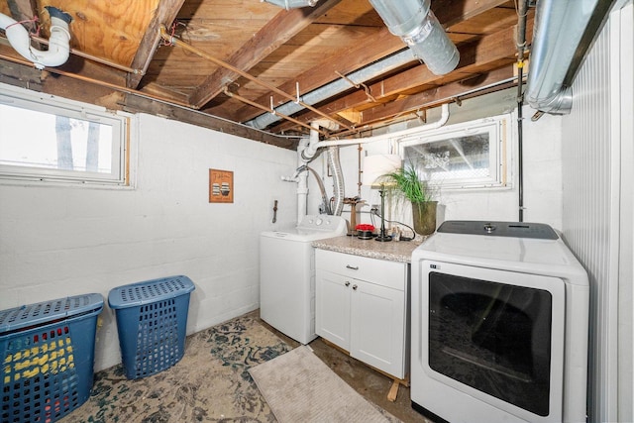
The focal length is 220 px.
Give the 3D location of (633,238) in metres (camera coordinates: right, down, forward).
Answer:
(0.99, 0.08, 0.70)

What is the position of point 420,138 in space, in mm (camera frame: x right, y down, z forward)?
(974, -690, 2092)

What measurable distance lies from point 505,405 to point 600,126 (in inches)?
49.7

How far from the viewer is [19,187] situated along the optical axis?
139cm

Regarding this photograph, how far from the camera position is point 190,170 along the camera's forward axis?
211 centimetres

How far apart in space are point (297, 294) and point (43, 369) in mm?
1541

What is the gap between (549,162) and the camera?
1.56 m

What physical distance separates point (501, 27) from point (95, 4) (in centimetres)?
220

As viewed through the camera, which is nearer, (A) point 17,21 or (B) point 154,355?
(A) point 17,21

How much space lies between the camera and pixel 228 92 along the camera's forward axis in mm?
1715

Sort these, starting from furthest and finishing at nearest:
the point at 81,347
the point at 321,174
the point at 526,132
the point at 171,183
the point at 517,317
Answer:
the point at 321,174 > the point at 171,183 > the point at 526,132 > the point at 81,347 > the point at 517,317

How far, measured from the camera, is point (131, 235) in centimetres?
178

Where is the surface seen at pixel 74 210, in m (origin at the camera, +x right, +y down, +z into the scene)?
(-1.70, -0.01, 1.56)

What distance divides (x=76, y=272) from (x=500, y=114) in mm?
3326

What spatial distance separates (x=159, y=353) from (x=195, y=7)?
7.30ft

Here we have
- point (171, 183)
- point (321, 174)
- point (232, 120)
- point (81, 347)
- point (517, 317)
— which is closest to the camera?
point (517, 317)

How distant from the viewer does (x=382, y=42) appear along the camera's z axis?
129cm

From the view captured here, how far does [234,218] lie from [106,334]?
1324 millimetres

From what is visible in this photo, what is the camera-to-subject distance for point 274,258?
215 centimetres

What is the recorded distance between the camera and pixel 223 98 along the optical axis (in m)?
2.16

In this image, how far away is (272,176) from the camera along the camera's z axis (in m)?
2.77

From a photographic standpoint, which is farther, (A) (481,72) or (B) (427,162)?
(B) (427,162)
